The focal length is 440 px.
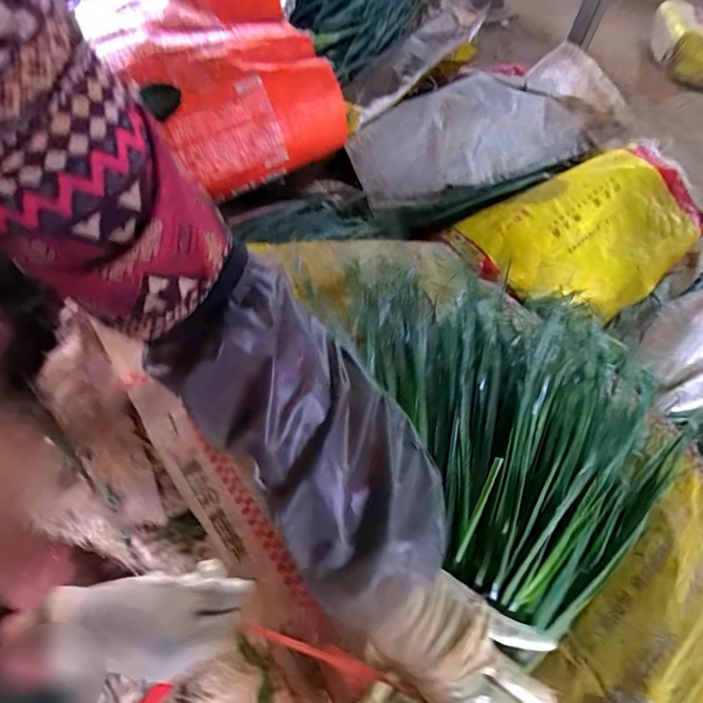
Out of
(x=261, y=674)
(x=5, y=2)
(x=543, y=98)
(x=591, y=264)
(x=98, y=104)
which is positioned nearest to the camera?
(x=5, y=2)

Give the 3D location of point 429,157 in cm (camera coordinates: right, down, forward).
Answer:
(14.2, -35.1, 79.5)

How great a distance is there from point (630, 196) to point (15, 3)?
91.0cm

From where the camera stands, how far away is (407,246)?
0.691m

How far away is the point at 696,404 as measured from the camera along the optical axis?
1.993ft

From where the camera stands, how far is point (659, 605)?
418mm

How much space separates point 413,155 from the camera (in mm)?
799

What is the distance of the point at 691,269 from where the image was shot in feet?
2.522

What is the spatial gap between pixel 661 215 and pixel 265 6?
2.527ft

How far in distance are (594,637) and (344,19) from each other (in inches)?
39.73

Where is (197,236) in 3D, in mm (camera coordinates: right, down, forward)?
(-70, -52, 199)

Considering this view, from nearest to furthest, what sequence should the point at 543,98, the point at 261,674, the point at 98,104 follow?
the point at 98,104 < the point at 261,674 < the point at 543,98

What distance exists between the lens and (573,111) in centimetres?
94.1

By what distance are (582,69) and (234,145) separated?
730 millimetres

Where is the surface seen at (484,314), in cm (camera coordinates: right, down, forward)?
(14.5, -4.0, 48.2)

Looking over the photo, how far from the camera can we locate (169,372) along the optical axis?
23.2cm

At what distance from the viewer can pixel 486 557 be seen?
1.192ft

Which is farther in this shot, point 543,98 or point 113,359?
point 543,98

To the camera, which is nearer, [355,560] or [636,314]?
[355,560]

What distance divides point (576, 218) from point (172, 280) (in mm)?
752

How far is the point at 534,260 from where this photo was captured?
2.475 ft

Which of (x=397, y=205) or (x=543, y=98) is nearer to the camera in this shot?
(x=397, y=205)

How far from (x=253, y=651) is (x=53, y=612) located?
0.174 meters
